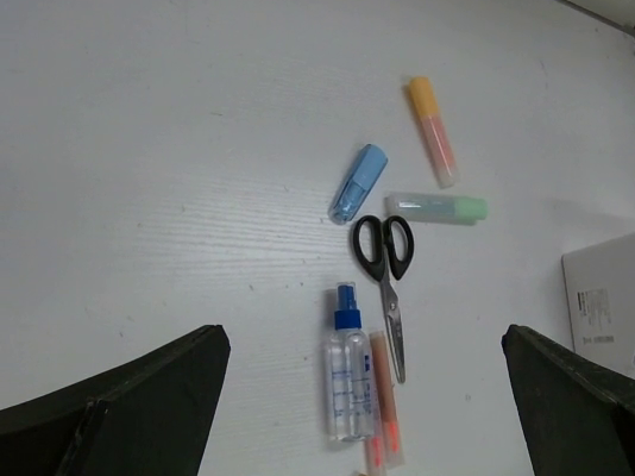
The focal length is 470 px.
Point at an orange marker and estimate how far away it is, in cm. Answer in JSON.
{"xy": [393, 438], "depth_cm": 41.0}
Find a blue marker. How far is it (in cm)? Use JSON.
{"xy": [371, 161], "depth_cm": 43.8}
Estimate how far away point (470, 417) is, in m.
0.465
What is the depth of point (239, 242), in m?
0.375
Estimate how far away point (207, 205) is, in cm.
36.7
